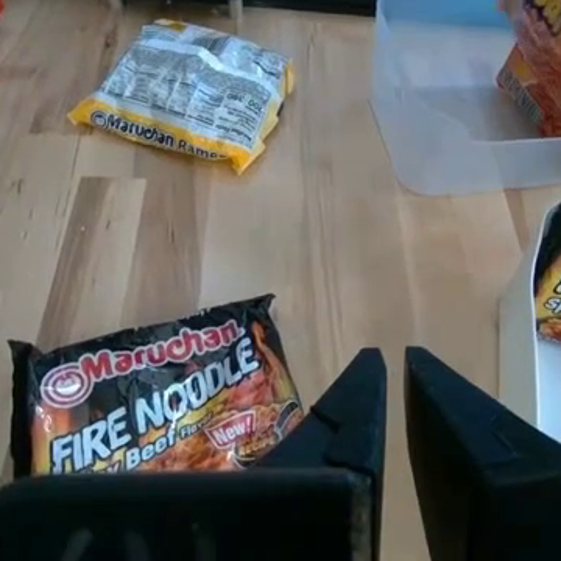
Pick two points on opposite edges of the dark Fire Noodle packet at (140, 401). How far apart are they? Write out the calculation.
Real span ≈ 13.4 cm
Endpoints: (11, 426), (290, 374)
Span in the image = √((290 - 11)² + (426 - 374)²) = 284 px
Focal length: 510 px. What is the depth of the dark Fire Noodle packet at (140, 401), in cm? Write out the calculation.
Distance from the camera = focal length × real span / span in the image = 510 × 13.4 / 284 = 24.1 cm
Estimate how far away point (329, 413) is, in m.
0.074
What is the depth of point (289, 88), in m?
0.410
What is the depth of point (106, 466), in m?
0.228
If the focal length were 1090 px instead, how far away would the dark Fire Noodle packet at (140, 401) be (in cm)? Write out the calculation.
Distance from the camera = focal length × real span / span in the image = 1090 × 13.4 / 284 = 51.4 cm
